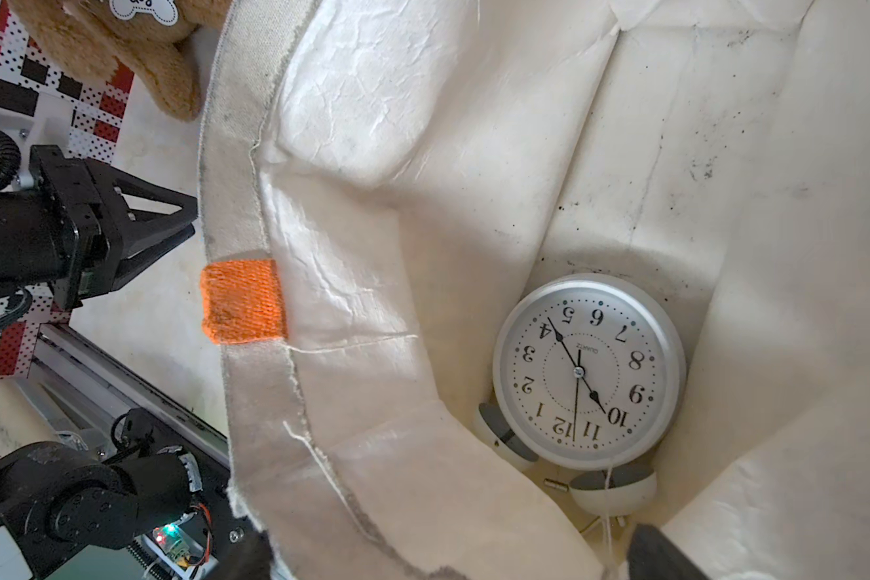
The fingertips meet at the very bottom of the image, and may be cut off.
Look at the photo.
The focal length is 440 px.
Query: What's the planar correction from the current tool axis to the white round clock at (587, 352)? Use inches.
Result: right 3.3 in and down 1.8 in
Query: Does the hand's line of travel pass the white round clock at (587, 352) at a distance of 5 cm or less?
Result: no
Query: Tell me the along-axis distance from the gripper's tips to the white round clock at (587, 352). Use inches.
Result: 6.2 in
